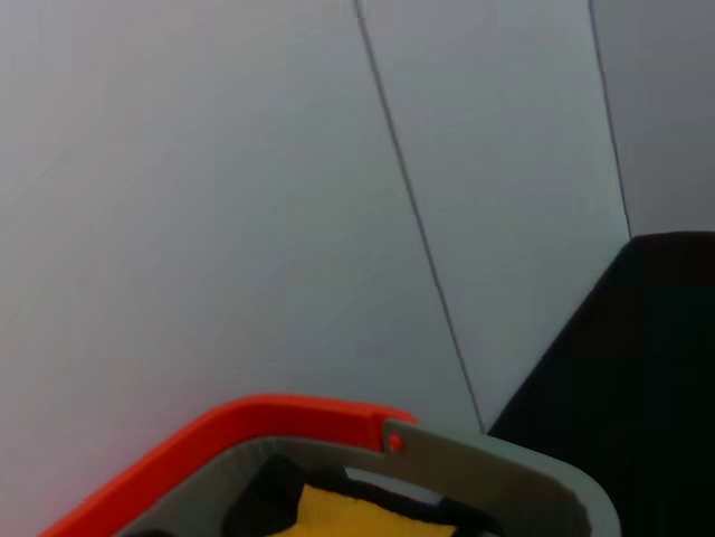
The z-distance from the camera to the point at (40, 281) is 34 cm.
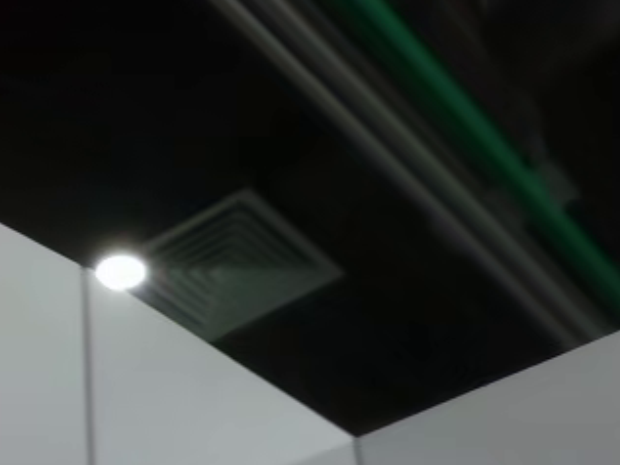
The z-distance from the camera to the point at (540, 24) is 316 cm.
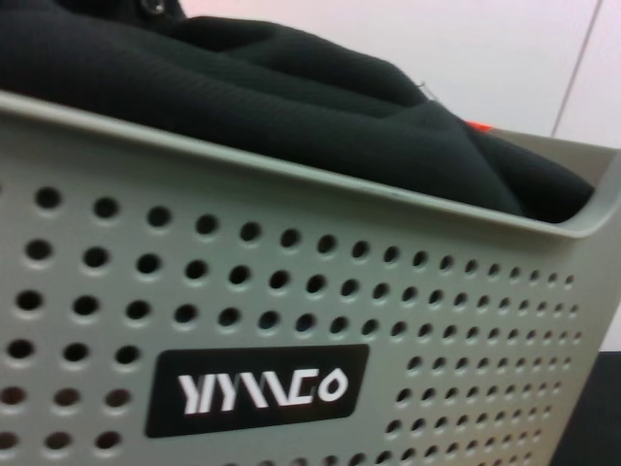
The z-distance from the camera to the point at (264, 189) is 14 cm.
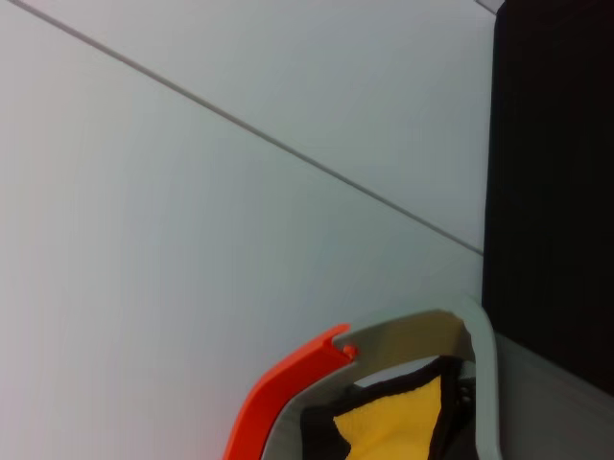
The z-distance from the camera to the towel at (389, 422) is 31 cm.
